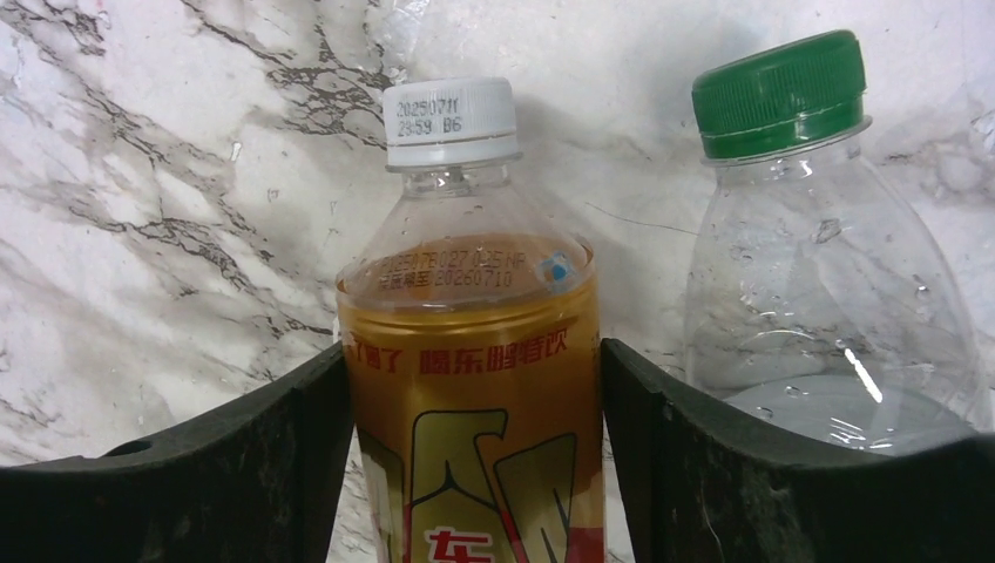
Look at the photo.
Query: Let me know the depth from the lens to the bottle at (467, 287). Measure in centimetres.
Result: Approximately 10.5 centimetres.
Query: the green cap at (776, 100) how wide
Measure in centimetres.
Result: Maybe 1.9 centimetres.
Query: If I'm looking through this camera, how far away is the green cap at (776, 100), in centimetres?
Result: Roughly 9.9 centimetres from the viewpoint.
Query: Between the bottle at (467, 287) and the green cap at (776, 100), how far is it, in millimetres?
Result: Approximately 71 millimetres.
